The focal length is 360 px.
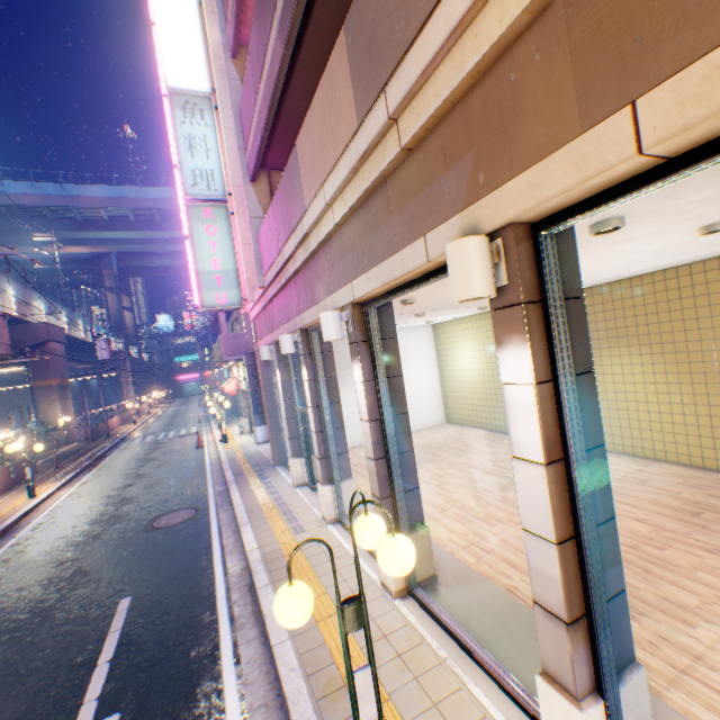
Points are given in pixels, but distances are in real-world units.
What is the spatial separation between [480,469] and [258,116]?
9852 mm

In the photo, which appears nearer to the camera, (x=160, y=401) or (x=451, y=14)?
(x=451, y=14)

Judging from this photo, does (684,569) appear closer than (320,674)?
No

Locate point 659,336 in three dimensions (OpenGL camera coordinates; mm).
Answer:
(6786, 522, -8148)

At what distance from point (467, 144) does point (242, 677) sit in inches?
244

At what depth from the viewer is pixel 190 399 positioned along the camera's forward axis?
7019 cm

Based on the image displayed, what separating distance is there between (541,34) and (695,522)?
7.38m

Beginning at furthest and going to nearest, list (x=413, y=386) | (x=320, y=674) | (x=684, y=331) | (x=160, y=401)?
(x=160, y=401), (x=413, y=386), (x=684, y=331), (x=320, y=674)

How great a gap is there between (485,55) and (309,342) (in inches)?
237

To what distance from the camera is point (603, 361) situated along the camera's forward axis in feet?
30.7

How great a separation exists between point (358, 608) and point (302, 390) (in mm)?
8147

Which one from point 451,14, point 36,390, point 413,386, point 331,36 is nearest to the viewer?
point 451,14

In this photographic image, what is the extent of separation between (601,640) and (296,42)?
8319 mm

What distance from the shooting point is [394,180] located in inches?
144

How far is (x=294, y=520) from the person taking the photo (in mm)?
8195

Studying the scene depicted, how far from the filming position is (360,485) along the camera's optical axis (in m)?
9.80

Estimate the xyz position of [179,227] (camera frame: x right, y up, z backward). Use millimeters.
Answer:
(-23715, 17361, -47281)

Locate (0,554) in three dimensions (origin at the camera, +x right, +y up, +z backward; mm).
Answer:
(-9290, -5016, -9305)

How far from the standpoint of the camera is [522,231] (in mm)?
2533

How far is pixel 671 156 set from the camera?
1804 mm

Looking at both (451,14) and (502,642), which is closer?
(451,14)

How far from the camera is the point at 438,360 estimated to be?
1577 cm

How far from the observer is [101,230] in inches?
1725
